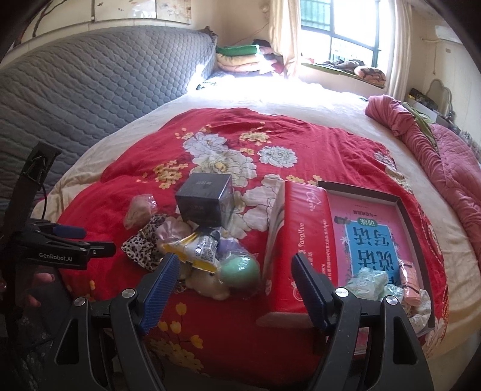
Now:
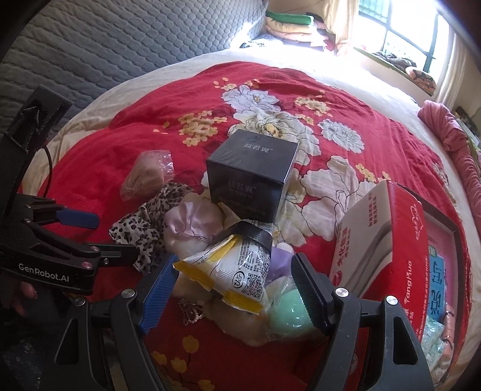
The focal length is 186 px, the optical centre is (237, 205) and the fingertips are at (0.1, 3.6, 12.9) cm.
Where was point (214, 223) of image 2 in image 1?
[185, 231]
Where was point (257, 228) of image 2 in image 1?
[210, 228]
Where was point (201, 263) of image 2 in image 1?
[177, 245]
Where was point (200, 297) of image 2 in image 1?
[182, 272]
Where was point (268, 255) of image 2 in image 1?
[216, 240]
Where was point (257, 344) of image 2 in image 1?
[222, 297]
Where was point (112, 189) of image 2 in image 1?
[115, 225]
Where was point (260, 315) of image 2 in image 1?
[216, 273]
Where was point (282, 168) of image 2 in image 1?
[219, 192]
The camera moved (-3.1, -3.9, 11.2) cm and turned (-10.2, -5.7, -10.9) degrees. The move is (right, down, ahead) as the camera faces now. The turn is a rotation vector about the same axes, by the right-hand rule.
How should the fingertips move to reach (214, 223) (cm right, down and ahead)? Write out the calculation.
In image 1: (185, 231)
Lens distortion: small
With the camera's turn undone = (185, 231) rotated by (10.2, 5.7, 10.9) degrees = (204, 189)
Parallax in y = 189 - 223 = -34 px
Pixels from centre = 189 - 205 = -16 px
Depth = (focal length × move down - pixels from centre × move ahead) / parallax = (186 × (-3.9) - (-16) × 11.2) / (-34) = (-725.4 - (-179.2)) / (-34) = -546.2 / (-34) = 16.1 cm
Right of the camera = (x - centre x) × depth / focal length = (214 - 237) × 16.1 / 186 = -2.0 cm
Down from the camera = (y - centre y) × depth / focal length = (223 - 205) × 16.1 / 186 = 1.6 cm
Offset = (right, down, depth) - fingertips = (-2.0, 1.6, 16.1) - (0.1, 3.6, 12.9) = (-2.1, -2.0, 3.2) cm
Between the fingers? no
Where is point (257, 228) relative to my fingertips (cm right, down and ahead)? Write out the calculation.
In image 1: (210, 228)
Lens distortion: small
With the camera's turn undone = (210, 228) rotated by (10.2, 5.7, 10.9) degrees = (228, 191)
Parallax in y = 191 - 228 = -37 px
Pixels from centre = 191 - 205 = -14 px
Depth = (focal length × move down - pixels from centre × move ahead) / parallax = (186 × (-3.9) - (-14) × 11.2) / (-37) = (-725.4 - (-156.8)) / (-37) = -568.6 / (-37) = 15.4 cm
Right of the camera = (x - centre x) × depth / focal length = (257 - 237) × 15.4 / 186 = 1.7 cm
Down from the camera = (y - centre y) × depth / focal length = (228 - 205) × 15.4 / 186 = 1.9 cm
Offset = (right, down, depth) - fingertips = (1.7, 1.9, 15.4) - (0.1, 3.6, 12.9) = (1.6, -1.7, 2.5) cm
Between the fingers? no
